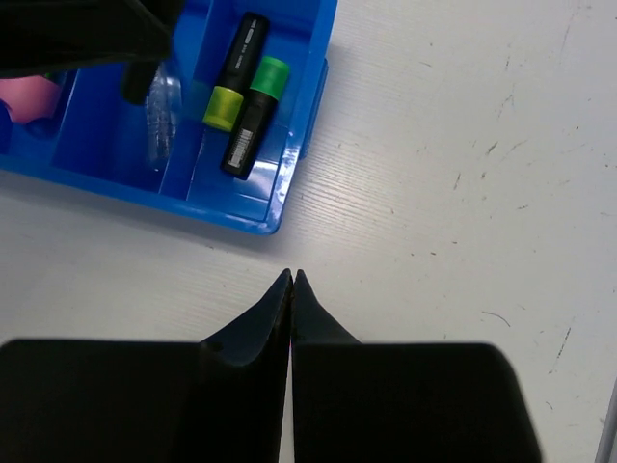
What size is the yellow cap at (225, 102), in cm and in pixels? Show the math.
True size ≈ 3.4 cm
Edge pixels: (217, 127), (230, 89)
Size in the image = √((230 − 217)² + (127 − 89)²) = 40 px
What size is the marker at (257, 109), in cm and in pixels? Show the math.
True size ≈ 10.5 cm
Edge pixels: (232, 174), (277, 60)
Size in the image = √((277 − 232)² + (174 − 60)²) = 123 px
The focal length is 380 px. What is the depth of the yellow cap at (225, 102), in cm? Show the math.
Distance = focal length × true size / size in the image = 380 × 3.4 / 40 = 32.3 cm
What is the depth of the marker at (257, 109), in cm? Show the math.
Distance = focal length × true size / size in the image = 380 × 10.5 / 123 = 32.4 cm
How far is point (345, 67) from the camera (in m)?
0.341
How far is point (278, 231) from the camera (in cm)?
33.5
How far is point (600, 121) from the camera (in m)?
0.342
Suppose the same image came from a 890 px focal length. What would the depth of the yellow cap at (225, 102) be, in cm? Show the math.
Distance = focal length × true size / size in the image = 890 × 3.4 / 40 = 75.7 cm
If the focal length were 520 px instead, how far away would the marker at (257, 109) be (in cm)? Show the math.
Distance = focal length × true size / size in the image = 520 × 10.5 / 123 = 44.4 cm
